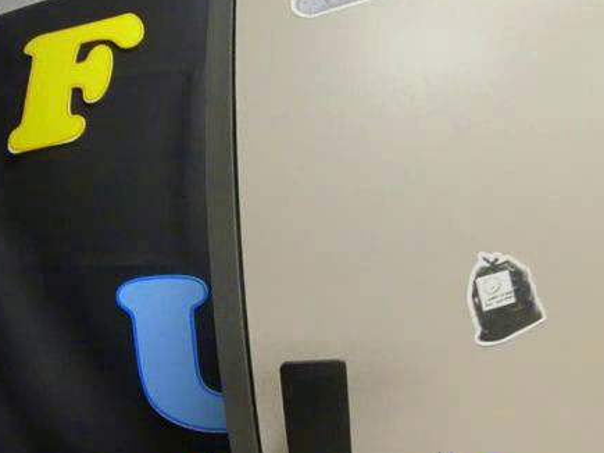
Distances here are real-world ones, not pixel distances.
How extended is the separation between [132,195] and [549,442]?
661 mm

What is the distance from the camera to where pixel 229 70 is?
0.242 meters

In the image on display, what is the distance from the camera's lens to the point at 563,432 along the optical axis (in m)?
0.199

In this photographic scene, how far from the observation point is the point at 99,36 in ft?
2.353

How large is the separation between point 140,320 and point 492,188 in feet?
1.868

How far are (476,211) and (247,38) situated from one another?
0.554 ft

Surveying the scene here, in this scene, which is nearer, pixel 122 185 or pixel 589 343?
pixel 589 343

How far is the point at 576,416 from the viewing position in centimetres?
19.9

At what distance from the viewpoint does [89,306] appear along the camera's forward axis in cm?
66.1

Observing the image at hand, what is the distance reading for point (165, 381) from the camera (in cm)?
61.4

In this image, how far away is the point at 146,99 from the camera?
0.702 meters

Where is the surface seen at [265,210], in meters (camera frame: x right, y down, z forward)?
(-0.018, -0.010, 0.230)

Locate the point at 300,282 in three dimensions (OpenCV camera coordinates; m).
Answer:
(-0.001, 0.032, 0.224)

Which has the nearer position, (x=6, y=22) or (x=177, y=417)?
(x=177, y=417)

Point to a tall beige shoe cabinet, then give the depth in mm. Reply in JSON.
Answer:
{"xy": [496, 179], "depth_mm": 219}

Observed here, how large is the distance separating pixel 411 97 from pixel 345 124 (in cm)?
4.0

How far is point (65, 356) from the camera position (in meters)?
0.647

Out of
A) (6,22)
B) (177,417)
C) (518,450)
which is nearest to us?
(518,450)
